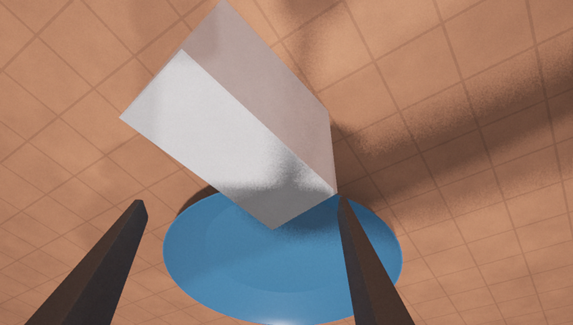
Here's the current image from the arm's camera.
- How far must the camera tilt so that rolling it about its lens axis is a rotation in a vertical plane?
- Approx. 51 degrees.
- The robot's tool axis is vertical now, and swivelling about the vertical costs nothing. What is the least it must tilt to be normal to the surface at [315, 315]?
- Approx. 36 degrees.
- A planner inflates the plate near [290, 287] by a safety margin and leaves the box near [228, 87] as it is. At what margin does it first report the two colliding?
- Approx. 0.7 inches.
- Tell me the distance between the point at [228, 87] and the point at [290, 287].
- Approx. 12.1 inches.
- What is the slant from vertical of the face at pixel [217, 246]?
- Approx. 90 degrees.
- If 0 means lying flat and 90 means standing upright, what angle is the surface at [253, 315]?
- Approx. 38 degrees.
